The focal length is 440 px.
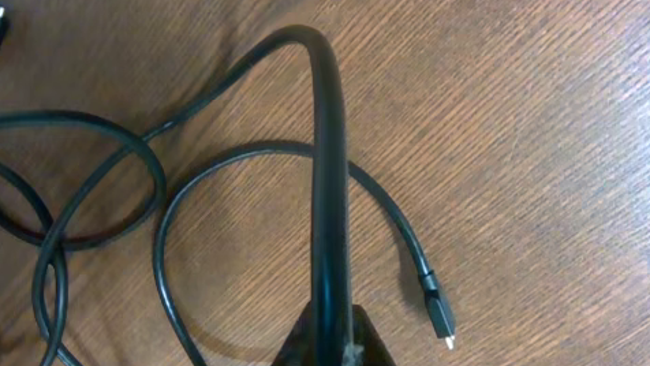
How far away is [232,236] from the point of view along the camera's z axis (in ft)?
0.752

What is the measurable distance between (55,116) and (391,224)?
187 millimetres

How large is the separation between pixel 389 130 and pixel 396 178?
22 millimetres

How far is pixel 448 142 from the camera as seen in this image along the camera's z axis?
190mm

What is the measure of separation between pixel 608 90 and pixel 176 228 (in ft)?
0.690

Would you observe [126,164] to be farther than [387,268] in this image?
Yes

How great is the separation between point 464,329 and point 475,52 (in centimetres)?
12.6

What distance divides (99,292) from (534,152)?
0.245 meters

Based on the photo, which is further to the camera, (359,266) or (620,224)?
(359,266)

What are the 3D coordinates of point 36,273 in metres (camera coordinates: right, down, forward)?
(-0.167, 0.052, 0.261)

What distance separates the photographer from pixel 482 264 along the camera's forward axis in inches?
7.82

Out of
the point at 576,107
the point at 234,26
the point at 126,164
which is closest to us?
the point at 576,107

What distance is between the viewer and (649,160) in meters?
0.171

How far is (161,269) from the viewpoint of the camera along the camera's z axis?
24.1 centimetres

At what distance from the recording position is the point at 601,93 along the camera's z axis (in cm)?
17.0

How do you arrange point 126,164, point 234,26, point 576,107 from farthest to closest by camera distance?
1. point 126,164
2. point 234,26
3. point 576,107

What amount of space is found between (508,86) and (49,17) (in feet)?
0.747

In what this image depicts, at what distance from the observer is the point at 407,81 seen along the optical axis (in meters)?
0.189

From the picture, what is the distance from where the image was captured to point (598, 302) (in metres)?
0.189

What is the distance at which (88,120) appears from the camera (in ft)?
0.769

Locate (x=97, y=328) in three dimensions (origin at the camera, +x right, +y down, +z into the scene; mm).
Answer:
(-135, 86, 268)

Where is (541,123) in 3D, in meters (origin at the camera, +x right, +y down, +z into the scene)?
(0.089, -0.024, 0.179)
